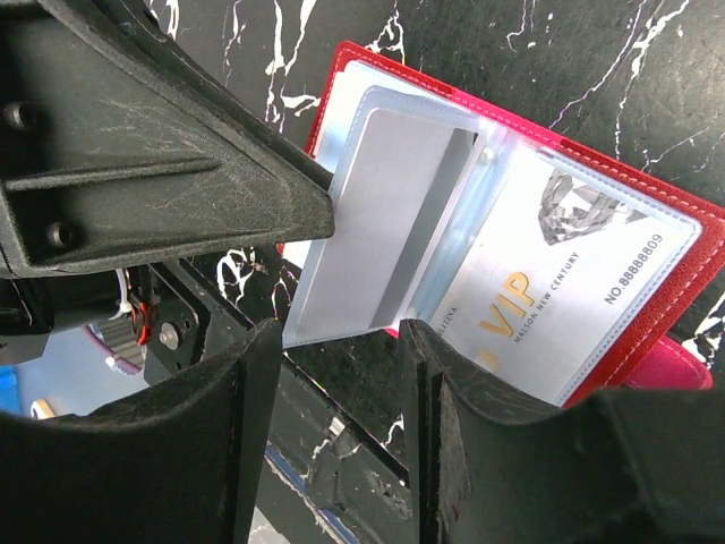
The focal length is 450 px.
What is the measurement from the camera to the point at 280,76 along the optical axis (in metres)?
0.213

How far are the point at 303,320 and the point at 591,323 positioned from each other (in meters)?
0.099

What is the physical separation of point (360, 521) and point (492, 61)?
0.784ft

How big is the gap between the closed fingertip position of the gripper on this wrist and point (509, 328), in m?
0.062

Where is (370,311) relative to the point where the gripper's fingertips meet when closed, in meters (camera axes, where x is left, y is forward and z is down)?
(-0.011, 0.033, -0.003)

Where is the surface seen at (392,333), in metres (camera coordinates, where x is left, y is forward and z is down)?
(-0.013, 0.202, 0.026)

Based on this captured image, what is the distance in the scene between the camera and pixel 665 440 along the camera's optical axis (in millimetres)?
32

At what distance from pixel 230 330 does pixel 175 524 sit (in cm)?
22.4

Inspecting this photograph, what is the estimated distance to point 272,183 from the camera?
120 millimetres

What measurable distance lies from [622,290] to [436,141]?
0.074m

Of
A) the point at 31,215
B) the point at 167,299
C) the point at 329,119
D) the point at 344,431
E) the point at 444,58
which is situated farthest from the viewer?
the point at 167,299

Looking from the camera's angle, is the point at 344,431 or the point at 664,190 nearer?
the point at 664,190

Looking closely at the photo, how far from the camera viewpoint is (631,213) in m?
0.132

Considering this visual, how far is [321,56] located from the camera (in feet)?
0.646

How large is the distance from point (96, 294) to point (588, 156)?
307mm

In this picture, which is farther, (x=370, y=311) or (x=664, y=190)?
(x=370, y=311)

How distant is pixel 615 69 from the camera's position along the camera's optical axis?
0.135 m

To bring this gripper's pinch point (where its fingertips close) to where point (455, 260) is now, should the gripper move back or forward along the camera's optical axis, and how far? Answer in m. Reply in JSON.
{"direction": "forward", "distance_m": 0.020}

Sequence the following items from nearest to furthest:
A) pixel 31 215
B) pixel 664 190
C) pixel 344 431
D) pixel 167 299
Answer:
pixel 31 215
pixel 664 190
pixel 344 431
pixel 167 299

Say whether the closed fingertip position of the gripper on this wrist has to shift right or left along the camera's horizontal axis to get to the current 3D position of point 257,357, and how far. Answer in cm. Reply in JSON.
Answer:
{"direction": "left", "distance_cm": 1.9}

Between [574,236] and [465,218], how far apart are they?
0.126 feet

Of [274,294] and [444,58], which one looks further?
[274,294]

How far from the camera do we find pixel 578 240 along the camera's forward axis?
0.142 m

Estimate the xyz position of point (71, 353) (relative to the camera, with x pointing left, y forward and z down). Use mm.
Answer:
(305, 461, 80)

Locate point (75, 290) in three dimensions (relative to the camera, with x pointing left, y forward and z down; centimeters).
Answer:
(19.0, 29.2, 1.0)

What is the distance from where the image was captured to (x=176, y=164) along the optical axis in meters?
0.114

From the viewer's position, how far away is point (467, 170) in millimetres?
159
